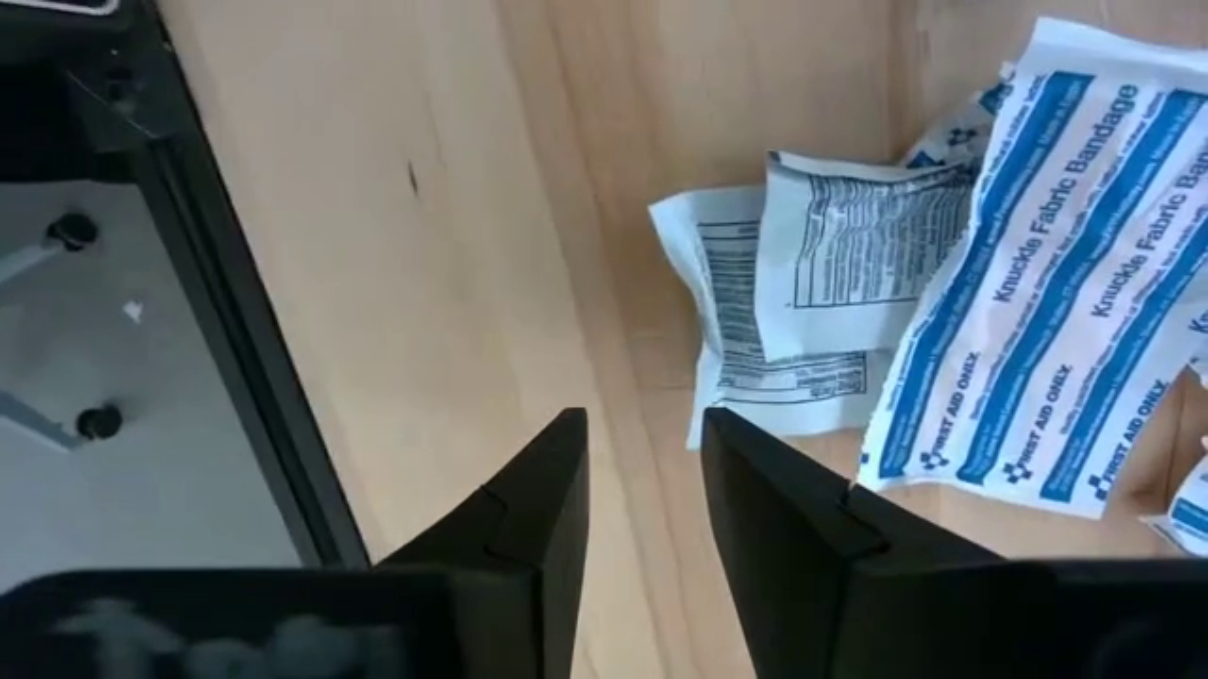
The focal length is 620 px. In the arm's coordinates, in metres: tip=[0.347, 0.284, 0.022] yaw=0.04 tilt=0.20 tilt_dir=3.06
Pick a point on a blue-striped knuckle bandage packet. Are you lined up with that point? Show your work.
Blue-striped knuckle bandage packet: at (1029, 312)
Where the gripper would land: (673, 386)
Error right in the image ≈ 0.066 m
Error up in the image ≈ 0.020 m
Image right, in the arm's axes = (cos(yaw), sin(yaw)) = (cos(0.04), sin(0.04)) = (0.999, 0.040)
Image up, in the arm's axes = (-sin(yaw), cos(yaw)) = (-0.040, 0.999)
Move = error right × image right + error up × image up = 0.066 × (0.999, 0.040) + 0.020 × (-0.040, 0.999) = (0.065, 0.023) m
Goal = tip + move = (0.347, 0.284) + (0.065, 0.023) = (0.412, 0.307) m
Distance to move = √(0.065² + 0.023²) = 0.069 m
Lined up (within 0.02 m)? 0.069 ≥ 0.02, so no
